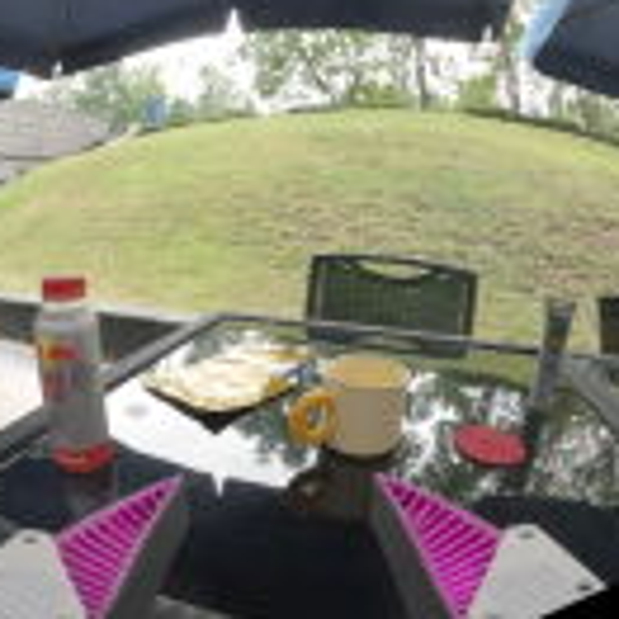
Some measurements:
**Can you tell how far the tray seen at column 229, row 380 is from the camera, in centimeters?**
54.8 centimeters

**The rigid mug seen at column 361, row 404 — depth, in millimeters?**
380 millimeters

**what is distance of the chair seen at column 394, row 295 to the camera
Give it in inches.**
44.3 inches

